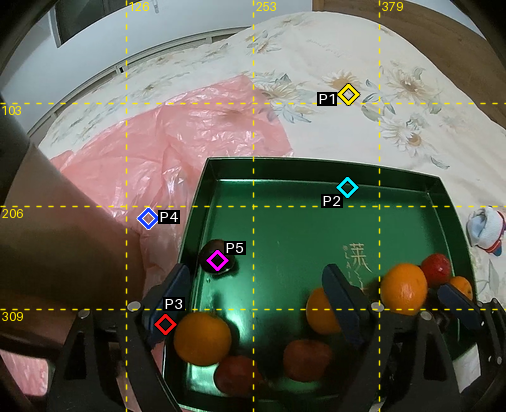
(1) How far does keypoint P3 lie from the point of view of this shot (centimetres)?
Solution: Roughly 7.0 cm from the viewpoint.
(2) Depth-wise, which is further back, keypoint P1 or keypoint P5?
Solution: The more distant is keypoint P1.
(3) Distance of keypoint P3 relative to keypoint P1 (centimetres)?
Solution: Looks like 45.3 cm.
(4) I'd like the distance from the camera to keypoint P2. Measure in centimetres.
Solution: Close to 19.7 cm.
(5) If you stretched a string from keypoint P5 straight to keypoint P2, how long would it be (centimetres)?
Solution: My estimate is 15.7 cm.
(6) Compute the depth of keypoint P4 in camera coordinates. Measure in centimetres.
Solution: It's 17.7 cm away.
